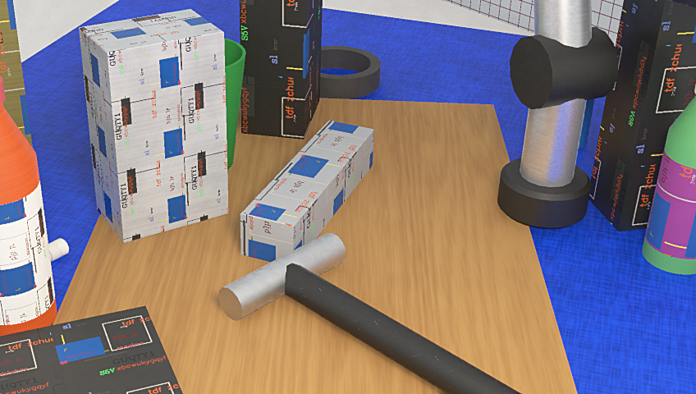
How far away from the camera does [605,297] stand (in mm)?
784

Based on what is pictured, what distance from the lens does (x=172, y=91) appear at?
782 millimetres

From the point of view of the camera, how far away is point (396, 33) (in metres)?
1.28

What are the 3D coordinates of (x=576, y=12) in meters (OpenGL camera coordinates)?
(0.182, 0.147, -0.795)

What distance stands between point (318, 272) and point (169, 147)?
159 millimetres

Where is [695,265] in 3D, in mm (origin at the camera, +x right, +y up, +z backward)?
(284, -56, -814)

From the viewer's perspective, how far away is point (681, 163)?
0.78 m

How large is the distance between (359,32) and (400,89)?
0.601ft

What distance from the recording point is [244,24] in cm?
94.6

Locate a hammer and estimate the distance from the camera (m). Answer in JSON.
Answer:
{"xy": [352, 316], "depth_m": 0.711}

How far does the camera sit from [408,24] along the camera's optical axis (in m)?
1.31

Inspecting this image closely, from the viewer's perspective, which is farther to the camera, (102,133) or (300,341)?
(102,133)

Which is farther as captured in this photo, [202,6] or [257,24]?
[202,6]

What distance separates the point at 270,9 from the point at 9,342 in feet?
1.32

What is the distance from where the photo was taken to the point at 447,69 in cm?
117.8

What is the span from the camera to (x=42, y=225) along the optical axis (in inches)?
27.07

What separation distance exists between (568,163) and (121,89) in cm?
37.7

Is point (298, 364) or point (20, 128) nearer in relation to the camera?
point (298, 364)
